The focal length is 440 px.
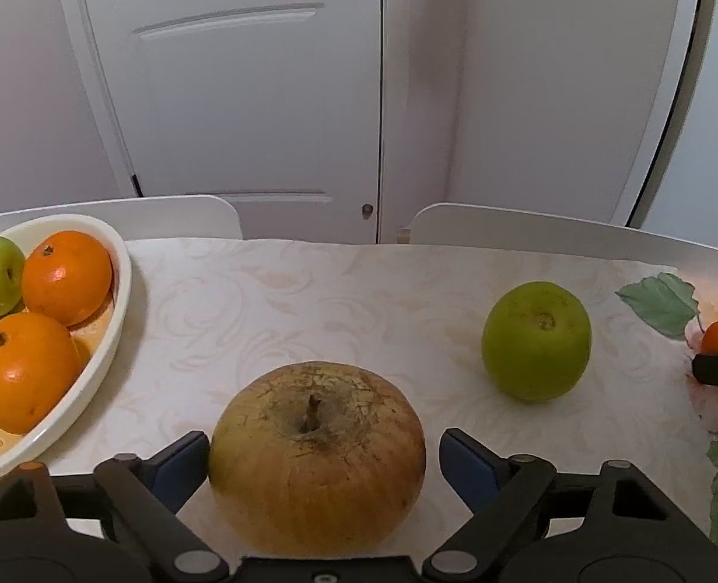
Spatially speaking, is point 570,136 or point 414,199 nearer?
point 570,136

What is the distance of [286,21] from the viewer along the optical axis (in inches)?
34.74

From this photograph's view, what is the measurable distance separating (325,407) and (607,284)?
21.3cm

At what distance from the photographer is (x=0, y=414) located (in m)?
0.139

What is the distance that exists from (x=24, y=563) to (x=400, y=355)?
0.609 feet

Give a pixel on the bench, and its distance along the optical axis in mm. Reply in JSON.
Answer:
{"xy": [274, 308], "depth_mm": 231}

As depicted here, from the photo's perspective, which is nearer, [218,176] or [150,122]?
[150,122]

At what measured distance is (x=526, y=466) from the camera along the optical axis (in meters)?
0.094

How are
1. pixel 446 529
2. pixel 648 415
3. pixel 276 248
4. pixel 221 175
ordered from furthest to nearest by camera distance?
pixel 221 175, pixel 276 248, pixel 648 415, pixel 446 529

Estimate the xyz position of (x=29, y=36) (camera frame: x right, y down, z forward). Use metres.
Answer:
(-0.769, -0.659, 0.689)

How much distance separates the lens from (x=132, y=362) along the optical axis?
8.06 inches

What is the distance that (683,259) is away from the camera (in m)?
0.242

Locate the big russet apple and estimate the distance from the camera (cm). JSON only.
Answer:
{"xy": [318, 457], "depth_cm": 11.2}

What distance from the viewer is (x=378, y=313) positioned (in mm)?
231

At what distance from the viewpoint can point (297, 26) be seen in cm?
89.3

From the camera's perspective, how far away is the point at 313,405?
123 millimetres

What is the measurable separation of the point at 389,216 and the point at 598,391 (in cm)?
113.9

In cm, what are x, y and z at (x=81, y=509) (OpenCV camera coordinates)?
(-6.3, 4.8, 7.5)

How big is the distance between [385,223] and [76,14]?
3.639ft
